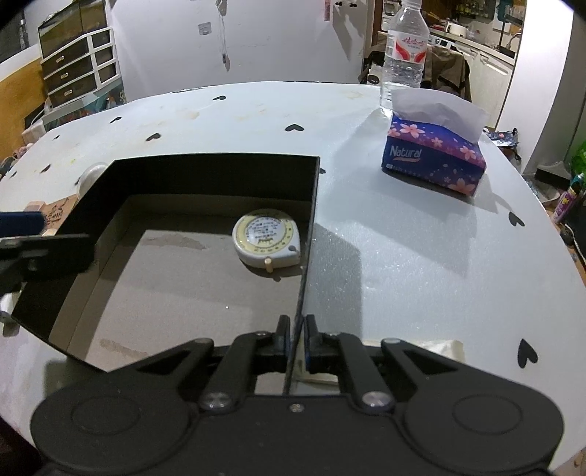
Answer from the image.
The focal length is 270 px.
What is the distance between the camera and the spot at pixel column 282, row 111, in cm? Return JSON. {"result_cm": 40.3}
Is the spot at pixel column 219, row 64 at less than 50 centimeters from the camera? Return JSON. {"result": false}
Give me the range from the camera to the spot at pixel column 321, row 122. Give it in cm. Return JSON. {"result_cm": 37.6}
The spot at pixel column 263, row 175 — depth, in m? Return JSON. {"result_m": 0.206}
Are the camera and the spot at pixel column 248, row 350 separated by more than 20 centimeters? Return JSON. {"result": false}
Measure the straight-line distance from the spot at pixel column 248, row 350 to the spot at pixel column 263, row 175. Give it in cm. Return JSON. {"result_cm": 15.7}
